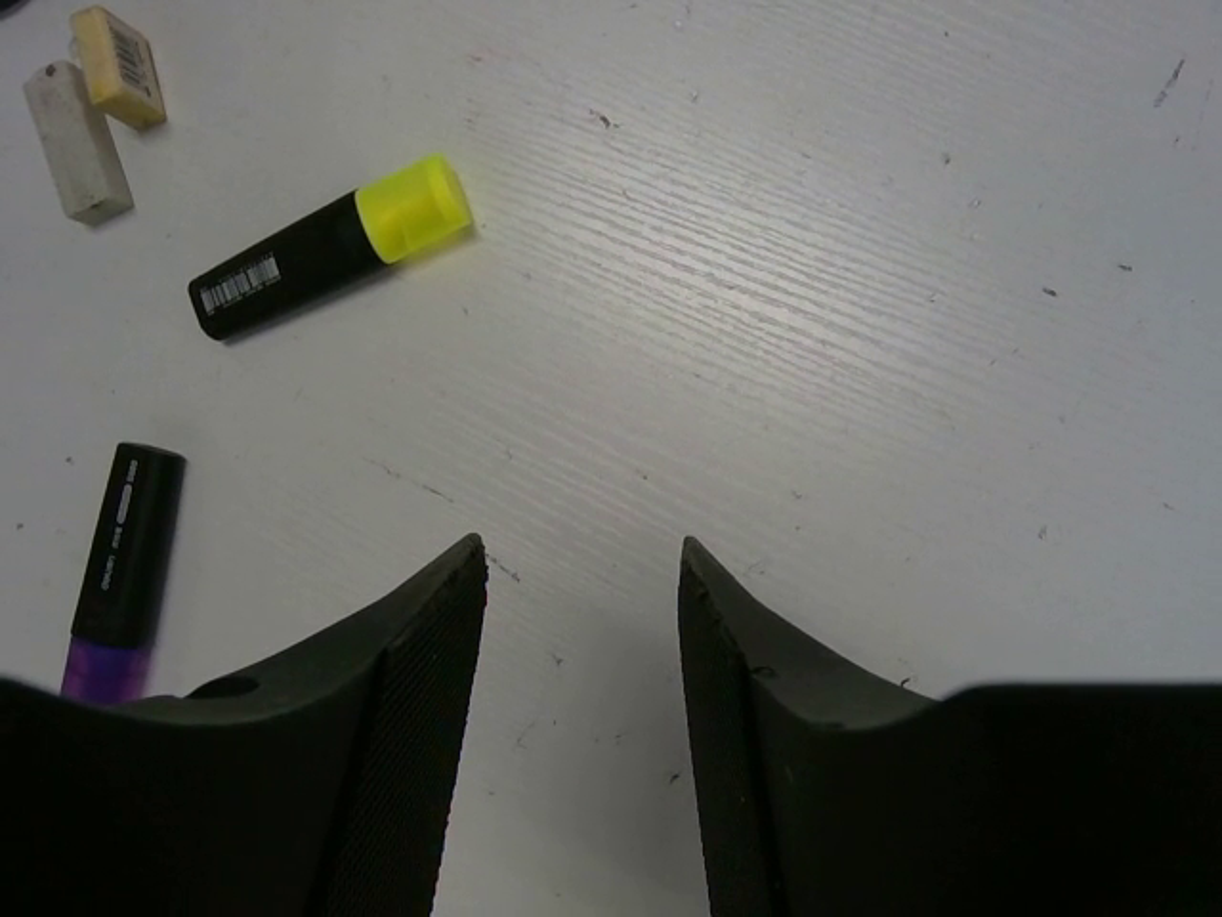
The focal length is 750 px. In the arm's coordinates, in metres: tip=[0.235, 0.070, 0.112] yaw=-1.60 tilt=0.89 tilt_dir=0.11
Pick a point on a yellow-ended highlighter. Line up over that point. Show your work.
Yellow-ended highlighter: pixel (396, 218)
Where the gripper would land: (643, 518)
Gap right in the image ≈ -0.080 m
Gap up in the image ≈ 0.098 m
Image right, in the arm's axes = (cos(yaw), sin(yaw)) = (cos(-1.60), sin(-1.60)) = (-0.029, -1.000)
Image up, in the arm's axes = (-sin(yaw), cos(yaw)) = (1.000, -0.029)
Move = gap right × image right + gap up × image up = -0.080 × (-0.029, -1.000) + 0.098 × (1.000, -0.029) = (0.100, 0.077) m
Target = tip + move = (0.235, 0.070) + (0.100, 0.077) = (0.335, 0.147) m
Distance to move = √(0.100² + 0.077²) = 0.126 m
Already lined up (within 0.02 m)? 0.126 ≥ 0.02, so no
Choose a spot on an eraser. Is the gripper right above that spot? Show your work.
Eraser: pixel (73, 132)
Where the gripper would land: (643, 518)
Gap right in the image ≈ -0.207 m
Gap up in the image ≈ 0.137 m
Image right, in the arm's axes = (cos(yaw), sin(yaw)) = (cos(-1.60), sin(-1.60)) = (-0.029, -1.000)
Image up, in the arm's axes = (-sin(yaw), cos(yaw)) = (1.000, -0.029)
Move = gap right × image right + gap up × image up = -0.207 × (-0.029, -1.000) + 0.137 × (1.000, -0.029) = (0.143, 0.203) m
Target = tip + move = (0.235, 0.070) + (0.143, 0.203) = (0.378, 0.273) m
Distance to move = √(0.143² + 0.203²) = 0.248 m
Lined up (within 0.02 m)? 0.248 ≥ 0.02, so no
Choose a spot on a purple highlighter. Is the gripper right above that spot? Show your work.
Purple highlighter: pixel (134, 535)
Where the gripper would land: (643, 518)
Gap right in the image ≈ -0.184 m
Gap up in the image ≈ -0.009 m
Image right, in the arm's axes = (cos(yaw), sin(yaw)) = (cos(-1.60), sin(-1.60)) = (-0.029, -1.000)
Image up, in the arm's axes = (-sin(yaw), cos(yaw)) = (1.000, -0.029)
Move = gap right × image right + gap up × image up = -0.184 × (-0.029, -1.000) + (-0.009) × (1.000, -0.029) = (-0.004, 0.184) m
Target = tip + move = (0.235, 0.070) + (-0.004, 0.184) = (0.231, 0.254) m
Distance to move = √((-0.004)² + 0.184²) = 0.184 m
Lined up (within 0.02 m)? 0.184 ≥ 0.02, so no
